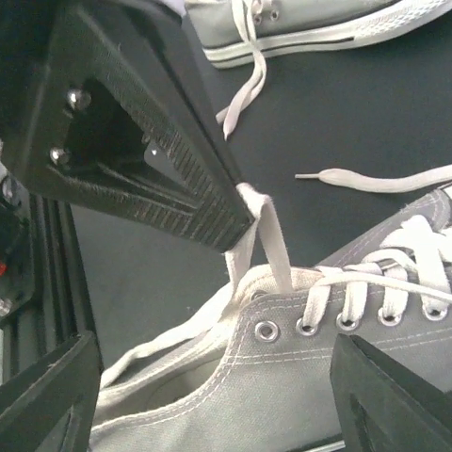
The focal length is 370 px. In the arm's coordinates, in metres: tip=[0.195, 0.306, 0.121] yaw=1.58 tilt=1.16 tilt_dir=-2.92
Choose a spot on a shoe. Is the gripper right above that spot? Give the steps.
Shoe: pixel (419, 286)
Spot straight below the gripper: (294, 410)
Offset right in the picture ≈ 0.057 m
Offset up in the picture ≈ 0.035 m
Picture right, in the arm's axes = (cos(yaw), sin(yaw)) = (cos(1.58), sin(1.58)) = (-0.009, 1.000)
Picture up, in the arm's axes = (-sin(yaw), cos(yaw)) = (-1.000, -0.009)
Move = offset right × picture right + offset up × picture up = 0.057 × (-0.009, 1.000) + 0.035 × (-1.000, -0.009) = (-0.036, 0.057) m
Goal = tip + move = (0.195, 0.306) + (-0.036, 0.057) = (0.159, 0.363) m
Length of the move = √((-0.036)² + 0.057²) = 0.067 m
Lined up (within 0.02 m)? 0.067 ≥ 0.02, so no
